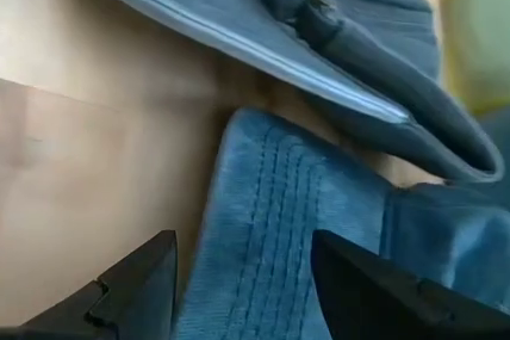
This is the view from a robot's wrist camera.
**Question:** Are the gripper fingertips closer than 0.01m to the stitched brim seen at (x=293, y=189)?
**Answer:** no

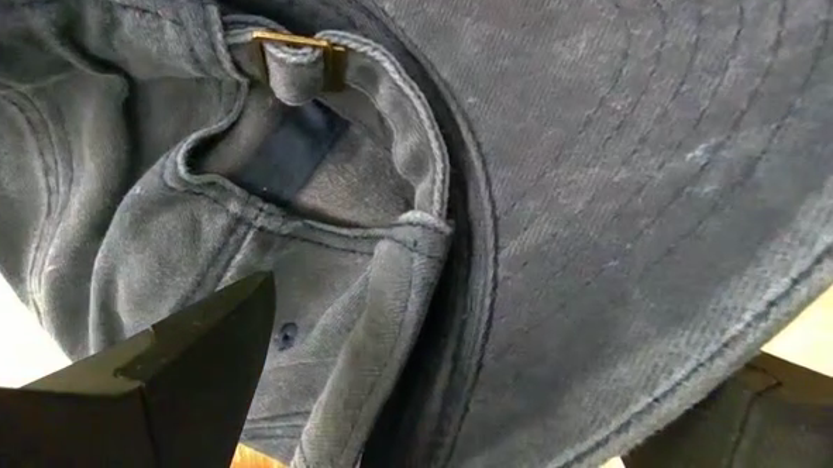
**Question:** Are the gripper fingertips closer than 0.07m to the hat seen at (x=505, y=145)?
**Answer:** yes

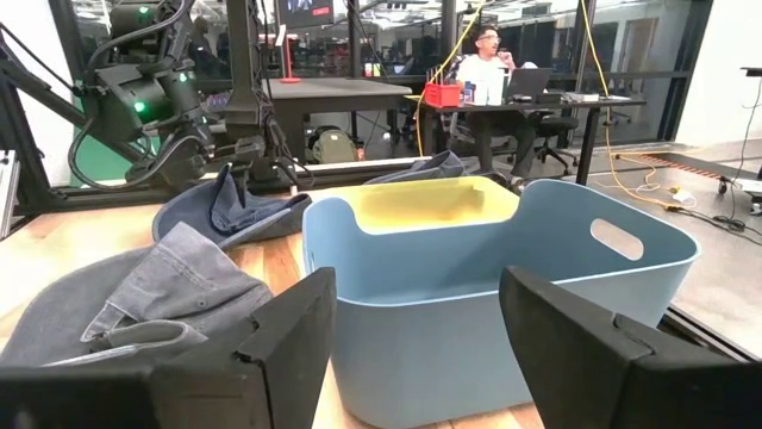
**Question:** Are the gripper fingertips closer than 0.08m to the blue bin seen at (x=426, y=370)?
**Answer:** no

